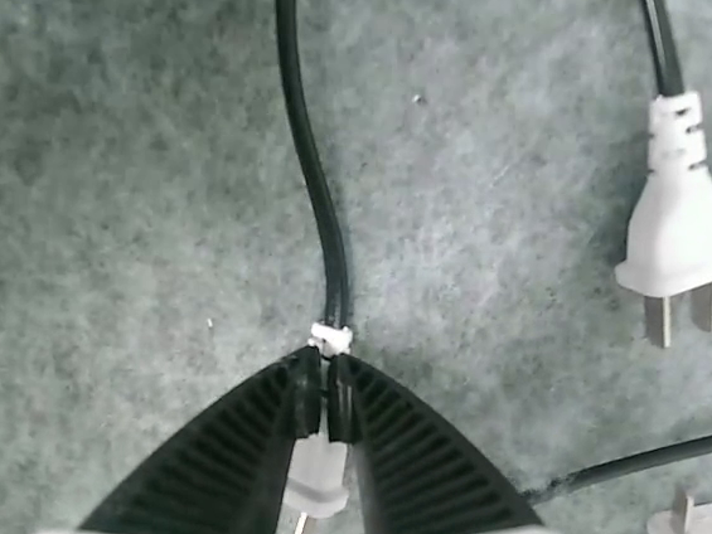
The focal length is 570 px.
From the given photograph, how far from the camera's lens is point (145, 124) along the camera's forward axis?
110mm

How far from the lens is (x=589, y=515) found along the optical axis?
148 millimetres

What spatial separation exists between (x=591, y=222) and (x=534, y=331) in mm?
28

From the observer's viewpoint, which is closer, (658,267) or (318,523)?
(658,267)

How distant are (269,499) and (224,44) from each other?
8.1cm

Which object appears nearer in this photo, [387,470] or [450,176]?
[387,470]

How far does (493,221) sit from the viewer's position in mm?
122

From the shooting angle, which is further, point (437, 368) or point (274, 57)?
point (437, 368)

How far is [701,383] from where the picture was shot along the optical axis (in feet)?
0.461

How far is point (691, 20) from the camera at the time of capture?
0.115 m

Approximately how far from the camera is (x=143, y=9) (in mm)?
104

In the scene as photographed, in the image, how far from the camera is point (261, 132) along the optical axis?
0.369 feet

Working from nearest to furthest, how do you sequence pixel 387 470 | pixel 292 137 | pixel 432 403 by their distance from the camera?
pixel 387 470
pixel 292 137
pixel 432 403

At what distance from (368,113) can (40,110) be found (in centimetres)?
6.1

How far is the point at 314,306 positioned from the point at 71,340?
0.051 m

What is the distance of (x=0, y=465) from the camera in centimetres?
12.7

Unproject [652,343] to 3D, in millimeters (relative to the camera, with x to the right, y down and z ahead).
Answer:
(68, 18, 130)

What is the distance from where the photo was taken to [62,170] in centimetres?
11.0

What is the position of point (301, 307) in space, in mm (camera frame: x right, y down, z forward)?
(-12, 9, 123)

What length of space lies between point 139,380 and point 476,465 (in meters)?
0.075

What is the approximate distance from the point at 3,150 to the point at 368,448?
3.43 inches

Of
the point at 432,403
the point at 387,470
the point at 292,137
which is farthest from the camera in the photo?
the point at 432,403

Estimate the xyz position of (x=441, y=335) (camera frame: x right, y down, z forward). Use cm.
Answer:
(2.0, 1.6, 12.9)
